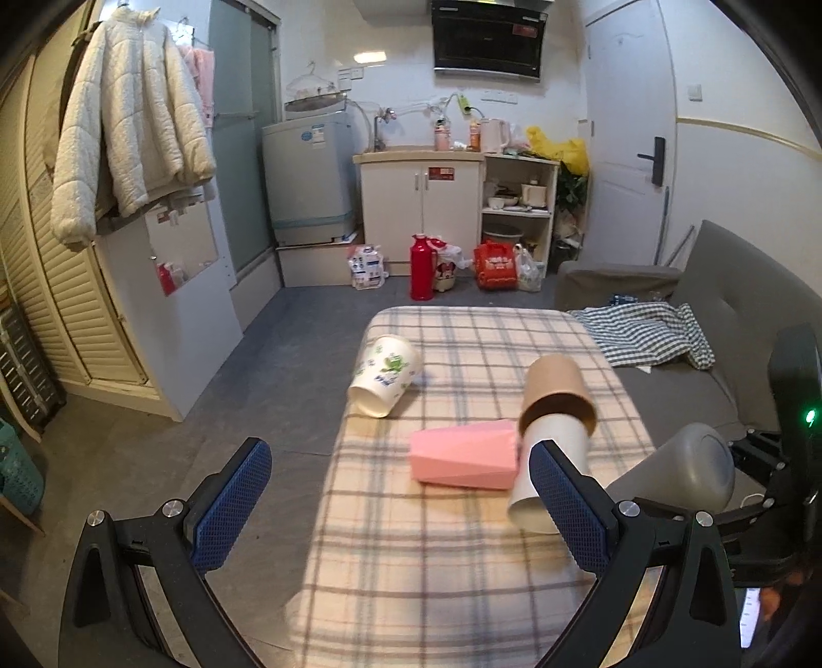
Q1. What does the white cup at (389, 365) measure lengthwise (m)?
A1. Roughly 0.103 metres.

Q2. How wide is the white cup at (389, 365) where the fingers would close on it (m)?
A2. Probably around 0.064 metres.

Q3. Give me the direct distance from the white cup at (389, 365) to the brown paper cup at (555, 386). Measure in m.
A3. 0.183 metres

